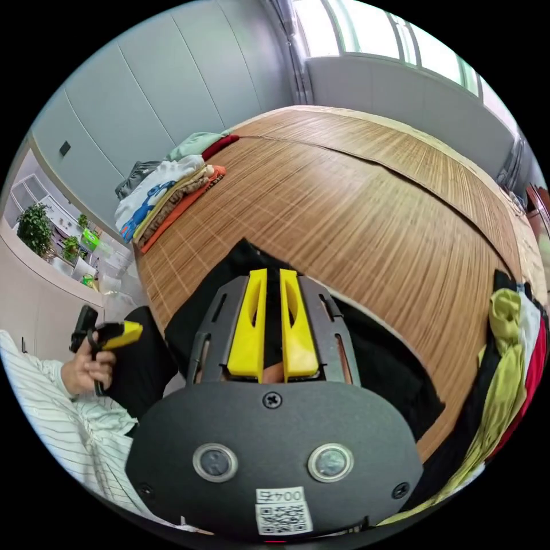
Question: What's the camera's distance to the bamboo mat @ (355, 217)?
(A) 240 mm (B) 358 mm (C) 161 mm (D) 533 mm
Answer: (B)

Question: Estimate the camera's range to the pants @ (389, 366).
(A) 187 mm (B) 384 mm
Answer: (A)

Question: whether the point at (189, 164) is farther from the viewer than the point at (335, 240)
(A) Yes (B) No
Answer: (A)

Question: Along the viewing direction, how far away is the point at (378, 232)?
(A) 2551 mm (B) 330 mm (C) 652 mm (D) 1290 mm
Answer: (B)

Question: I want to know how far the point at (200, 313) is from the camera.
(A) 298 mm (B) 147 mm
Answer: (A)

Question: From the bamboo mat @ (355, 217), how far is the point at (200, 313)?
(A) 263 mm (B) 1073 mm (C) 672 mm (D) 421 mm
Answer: (D)

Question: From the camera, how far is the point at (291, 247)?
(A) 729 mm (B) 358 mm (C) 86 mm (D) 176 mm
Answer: (B)

